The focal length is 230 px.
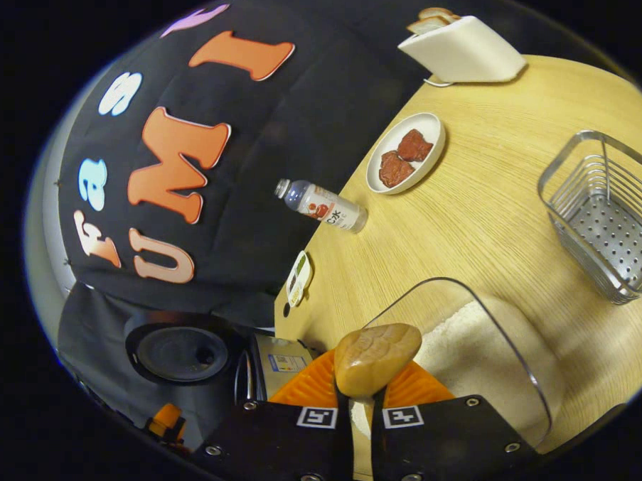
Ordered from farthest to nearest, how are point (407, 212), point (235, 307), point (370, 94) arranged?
point (235, 307), point (370, 94), point (407, 212)

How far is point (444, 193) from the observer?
0.963 ft

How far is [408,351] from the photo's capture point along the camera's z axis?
8.3 cm

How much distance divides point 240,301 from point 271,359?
89.9 centimetres

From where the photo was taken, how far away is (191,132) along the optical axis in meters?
0.534

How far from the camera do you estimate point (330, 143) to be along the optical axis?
24.84 inches

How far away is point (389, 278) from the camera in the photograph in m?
0.348

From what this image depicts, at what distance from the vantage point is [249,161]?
63.6cm

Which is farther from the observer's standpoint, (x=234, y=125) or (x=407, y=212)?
(x=234, y=125)

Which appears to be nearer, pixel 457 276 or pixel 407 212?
pixel 457 276

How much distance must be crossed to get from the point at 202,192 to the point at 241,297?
69.4cm

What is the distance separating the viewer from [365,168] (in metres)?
0.595

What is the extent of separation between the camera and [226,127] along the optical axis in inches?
21.71

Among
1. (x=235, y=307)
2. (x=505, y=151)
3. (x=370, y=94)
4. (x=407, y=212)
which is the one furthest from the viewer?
(x=235, y=307)

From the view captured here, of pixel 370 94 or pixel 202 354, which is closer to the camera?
pixel 202 354

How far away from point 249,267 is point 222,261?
0.123m

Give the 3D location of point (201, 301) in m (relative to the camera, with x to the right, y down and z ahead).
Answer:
(-0.647, 0.354, 1.055)

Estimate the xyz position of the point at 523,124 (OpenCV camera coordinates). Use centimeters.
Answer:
(25.6, -18.2, 17.1)

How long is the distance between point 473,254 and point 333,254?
391 mm

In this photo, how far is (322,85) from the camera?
1.667 feet

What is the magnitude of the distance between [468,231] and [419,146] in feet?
0.726

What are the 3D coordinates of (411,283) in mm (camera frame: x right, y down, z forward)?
(126, 70, 299)

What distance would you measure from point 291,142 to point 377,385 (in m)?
0.679
